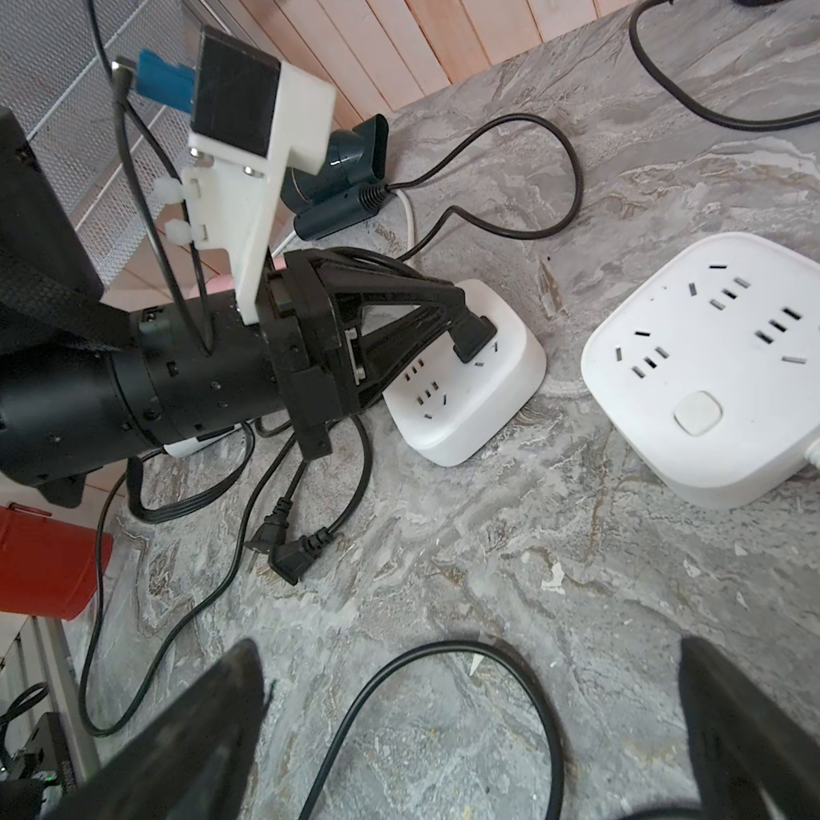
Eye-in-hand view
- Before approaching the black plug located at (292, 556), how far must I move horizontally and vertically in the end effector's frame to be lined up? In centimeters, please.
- The gripper should go 12.4 centimeters left and 13.6 centimeters down.
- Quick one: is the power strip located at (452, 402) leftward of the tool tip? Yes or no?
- yes
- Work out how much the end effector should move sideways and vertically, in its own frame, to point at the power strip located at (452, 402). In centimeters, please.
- It's 1.4 centimeters left and 3.0 centimeters down.
